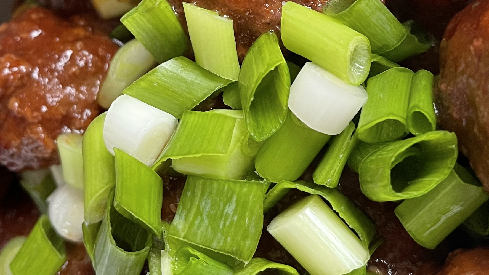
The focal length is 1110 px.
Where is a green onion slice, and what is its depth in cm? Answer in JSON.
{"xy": [264, 87], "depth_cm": 17.9}
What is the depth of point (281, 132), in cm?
17.8
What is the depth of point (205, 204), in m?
0.178
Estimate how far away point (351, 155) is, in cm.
17.9
